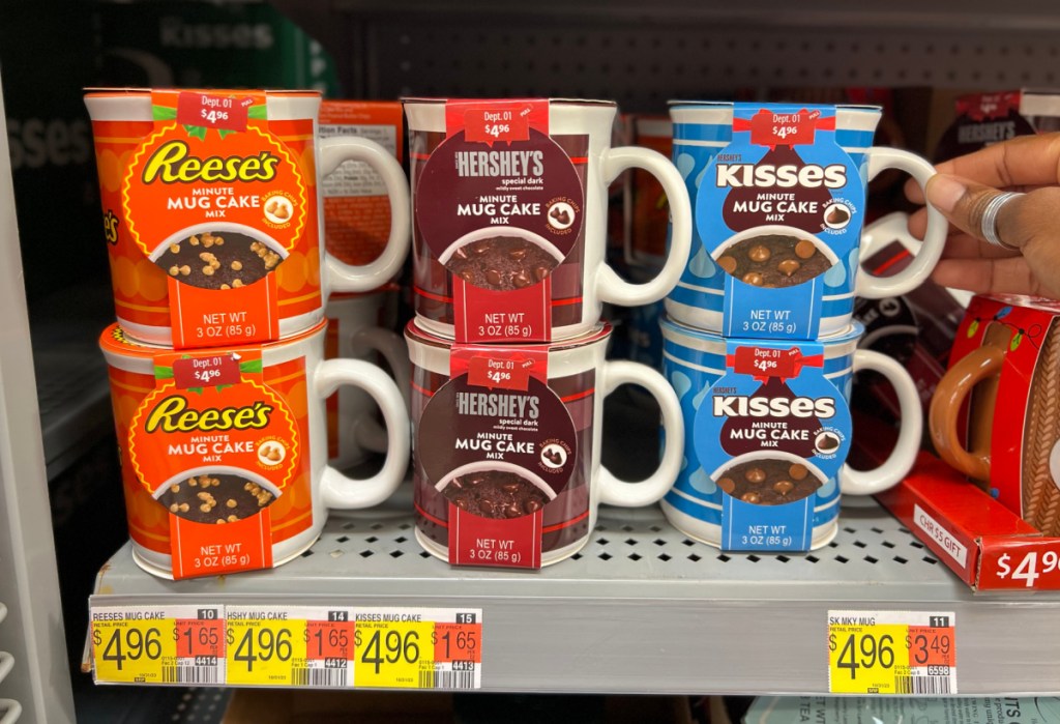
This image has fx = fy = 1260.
Between the white ceramic mug at (x=298, y=261) and the spot at (x=1002, y=278), the nearer to the camera turns out to be the white ceramic mug at (x=298, y=261).
Along the camera's viewing axis, the spot at (x=1044, y=230) is 49.4 centimetres out.
distance from the price tag number "11" at (x=892, y=655) to the white ceramic mug at (x=298, y=261) is roughly 28.5 centimetres
Looking through the camera, the price tag number "11" at (x=892, y=655) is about 50.3 centimetres away.
Relative to the camera, the mug handle at (x=396, y=213) sits at a depth of 52.5 centimetres.
